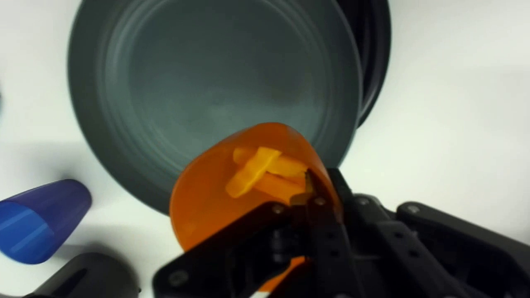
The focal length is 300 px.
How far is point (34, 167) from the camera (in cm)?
38.1
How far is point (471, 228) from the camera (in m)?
0.11
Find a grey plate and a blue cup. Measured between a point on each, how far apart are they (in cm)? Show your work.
Grey plate: pixel (192, 69), depth ≈ 29.6 cm
Blue cup: pixel (43, 212), depth ≈ 30.9 cm
Offset across the image ≈ 21.0 cm
Depth offset = 30.9 - 29.6 = 1.3 cm
Distance = √(offset across the image² + depth offset²) = √(21.0² + 1.3²) = 21.0 cm
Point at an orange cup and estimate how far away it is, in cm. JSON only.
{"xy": [205, 209], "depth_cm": 17.3}
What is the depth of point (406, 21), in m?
0.28
